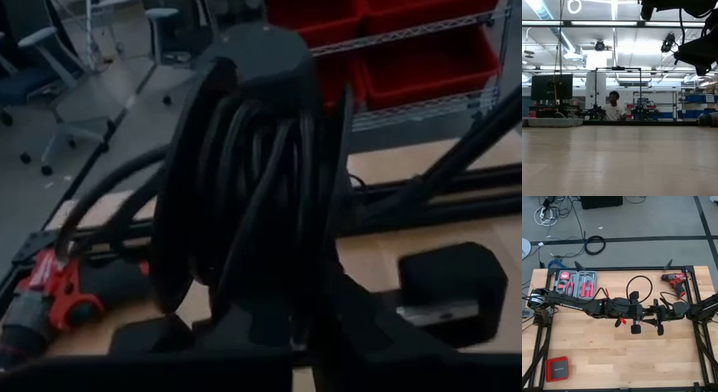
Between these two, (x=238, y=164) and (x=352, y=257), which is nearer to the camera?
(x=238, y=164)

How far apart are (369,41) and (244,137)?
1653 millimetres

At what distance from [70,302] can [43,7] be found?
257.8 cm

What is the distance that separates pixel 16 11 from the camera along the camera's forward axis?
97.31 inches

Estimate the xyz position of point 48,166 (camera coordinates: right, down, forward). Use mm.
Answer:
(-1405, -197, 2623)

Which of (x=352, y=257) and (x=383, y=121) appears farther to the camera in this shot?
(x=383, y=121)

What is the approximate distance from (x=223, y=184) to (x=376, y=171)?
0.494m

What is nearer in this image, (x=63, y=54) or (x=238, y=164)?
(x=238, y=164)

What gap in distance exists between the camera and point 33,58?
247.9 centimetres

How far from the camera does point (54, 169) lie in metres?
2.634

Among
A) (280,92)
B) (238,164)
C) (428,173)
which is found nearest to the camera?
(238,164)

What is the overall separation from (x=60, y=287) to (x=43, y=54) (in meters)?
2.353

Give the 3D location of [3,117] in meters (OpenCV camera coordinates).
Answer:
(-2.288, -0.688, 3.524)

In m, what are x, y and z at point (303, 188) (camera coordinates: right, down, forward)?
(0.010, -0.002, 0.094)

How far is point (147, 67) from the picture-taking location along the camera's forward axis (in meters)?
4.021

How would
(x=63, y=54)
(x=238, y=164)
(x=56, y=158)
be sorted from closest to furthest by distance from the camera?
(x=238, y=164) → (x=63, y=54) → (x=56, y=158)

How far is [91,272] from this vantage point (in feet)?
1.498

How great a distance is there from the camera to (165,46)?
2.750 meters

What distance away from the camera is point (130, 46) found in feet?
14.780

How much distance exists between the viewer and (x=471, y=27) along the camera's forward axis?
5.391 ft

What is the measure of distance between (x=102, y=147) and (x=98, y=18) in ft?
8.268

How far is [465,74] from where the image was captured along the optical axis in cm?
168.0

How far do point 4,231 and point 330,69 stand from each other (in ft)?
6.236
